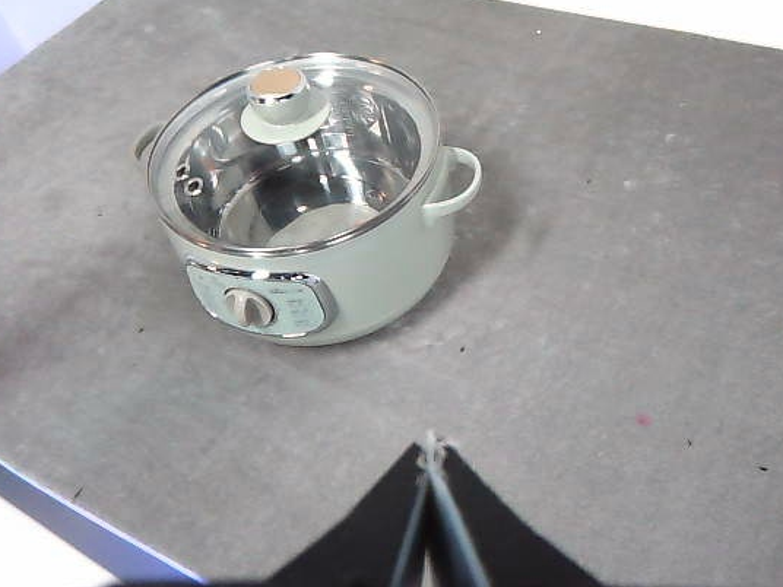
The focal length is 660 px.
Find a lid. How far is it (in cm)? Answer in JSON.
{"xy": [297, 154], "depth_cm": 60.1}
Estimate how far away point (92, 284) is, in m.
0.64
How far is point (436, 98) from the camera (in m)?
0.76
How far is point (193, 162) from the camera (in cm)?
55.5
